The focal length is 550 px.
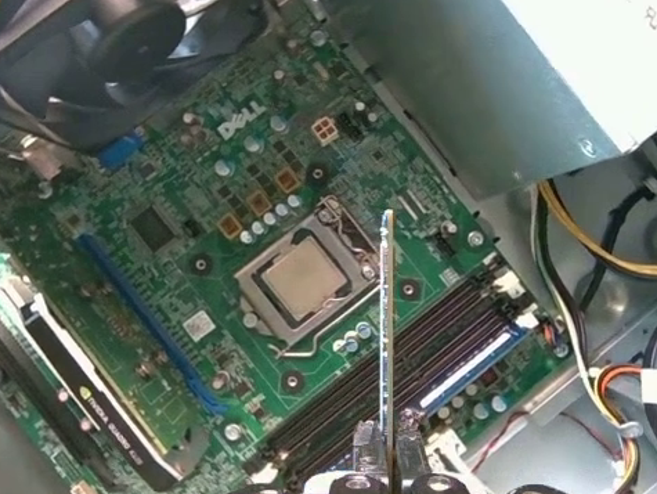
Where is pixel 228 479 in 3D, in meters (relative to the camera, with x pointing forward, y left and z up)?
(0.278, 0.049, -0.116)

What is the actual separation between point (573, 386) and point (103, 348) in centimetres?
22.9

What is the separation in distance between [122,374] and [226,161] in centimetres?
11.3

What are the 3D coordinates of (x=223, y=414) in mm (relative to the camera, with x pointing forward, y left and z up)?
(279, 52, -84)

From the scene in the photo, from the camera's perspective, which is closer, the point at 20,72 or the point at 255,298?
the point at 20,72

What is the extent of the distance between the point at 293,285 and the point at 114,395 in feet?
0.320

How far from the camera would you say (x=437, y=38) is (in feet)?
0.630

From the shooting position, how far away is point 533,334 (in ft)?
0.916

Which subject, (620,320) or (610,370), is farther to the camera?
(620,320)

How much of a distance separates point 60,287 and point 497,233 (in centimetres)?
20.9

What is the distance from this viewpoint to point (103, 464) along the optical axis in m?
0.275

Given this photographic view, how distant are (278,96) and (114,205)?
0.100 metres

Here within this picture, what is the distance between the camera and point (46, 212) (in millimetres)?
260

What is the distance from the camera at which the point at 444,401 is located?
24.4cm

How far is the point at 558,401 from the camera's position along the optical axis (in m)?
0.284

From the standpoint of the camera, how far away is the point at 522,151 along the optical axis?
19.5 centimetres

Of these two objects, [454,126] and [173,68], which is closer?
[173,68]

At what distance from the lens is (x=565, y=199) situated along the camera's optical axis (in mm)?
290

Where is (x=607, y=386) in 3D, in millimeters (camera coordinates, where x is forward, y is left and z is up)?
(256, -133, -67)

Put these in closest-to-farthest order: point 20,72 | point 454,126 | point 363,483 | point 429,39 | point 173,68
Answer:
point 363,483 → point 20,72 → point 429,39 → point 173,68 → point 454,126

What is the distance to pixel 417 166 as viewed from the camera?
281mm

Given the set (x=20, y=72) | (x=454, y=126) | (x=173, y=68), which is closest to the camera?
(x=20, y=72)

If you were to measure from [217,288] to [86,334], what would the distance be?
0.077 m
